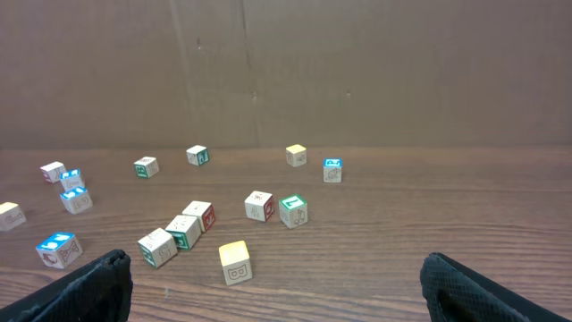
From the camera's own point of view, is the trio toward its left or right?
left
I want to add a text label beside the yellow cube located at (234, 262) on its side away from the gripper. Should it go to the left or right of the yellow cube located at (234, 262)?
left
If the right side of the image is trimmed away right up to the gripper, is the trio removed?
no
